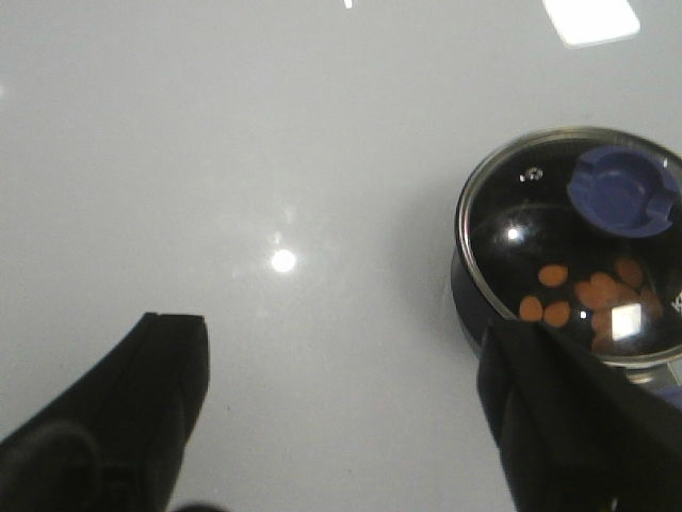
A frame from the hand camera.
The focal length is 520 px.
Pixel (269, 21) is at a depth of 60.5 centimetres.
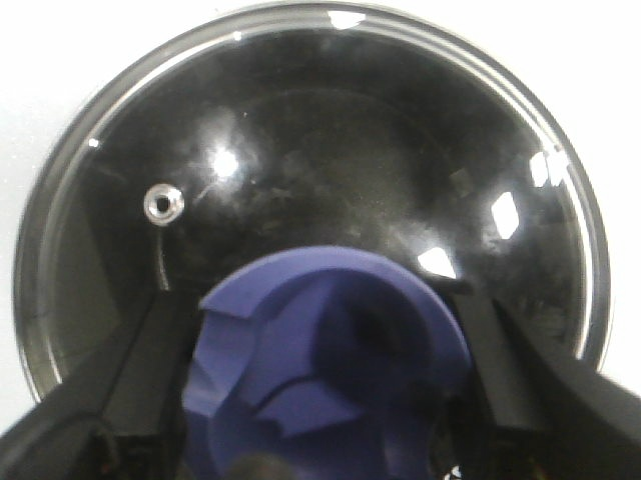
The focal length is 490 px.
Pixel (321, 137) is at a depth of 21.4 centimetres.
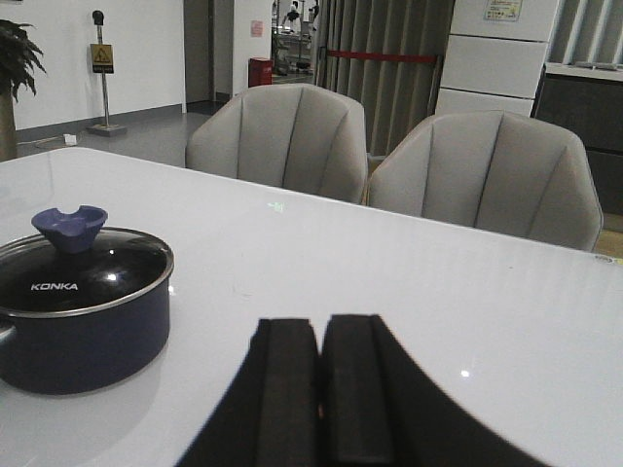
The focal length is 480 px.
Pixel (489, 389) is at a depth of 47.4 centimetres.
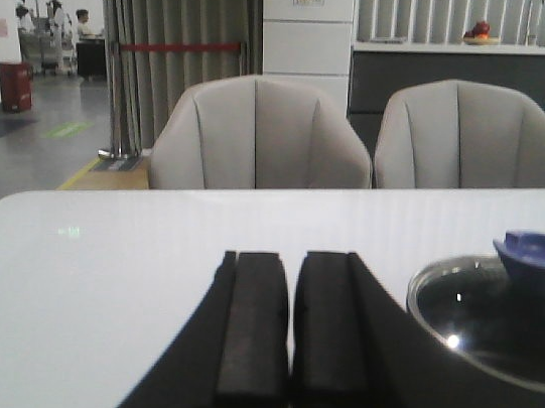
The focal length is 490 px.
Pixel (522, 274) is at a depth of 32.2 centimetres.
